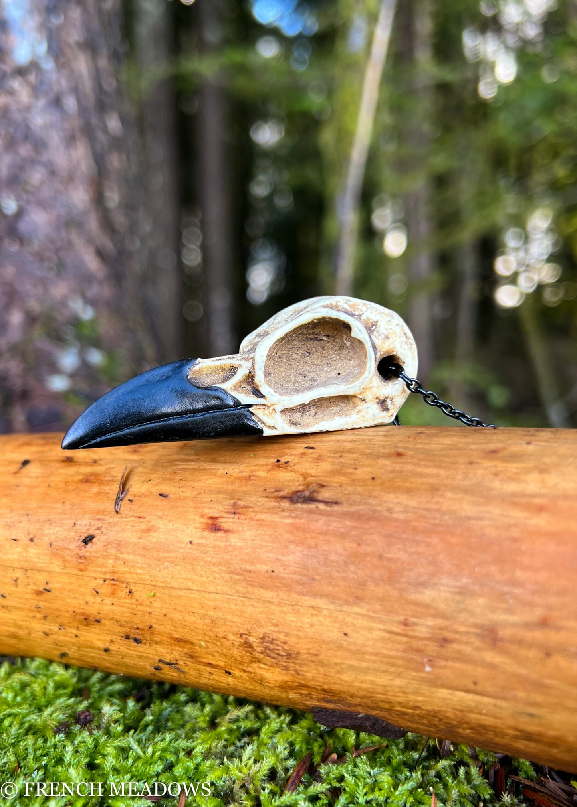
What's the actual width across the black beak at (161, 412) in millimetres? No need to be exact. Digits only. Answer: 13
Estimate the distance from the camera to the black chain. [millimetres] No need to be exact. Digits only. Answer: 121
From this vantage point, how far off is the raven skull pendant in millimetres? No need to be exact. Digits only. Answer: 113
